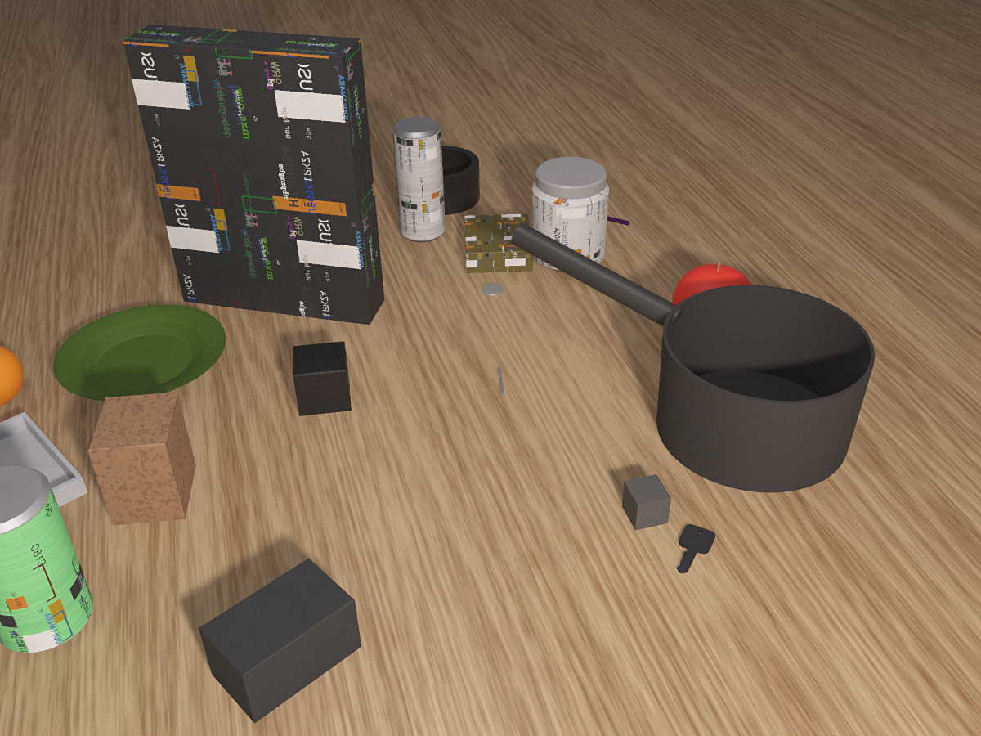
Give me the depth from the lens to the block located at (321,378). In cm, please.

88.0 cm

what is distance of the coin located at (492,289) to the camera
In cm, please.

106.8 cm

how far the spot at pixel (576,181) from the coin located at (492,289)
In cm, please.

14.3 cm

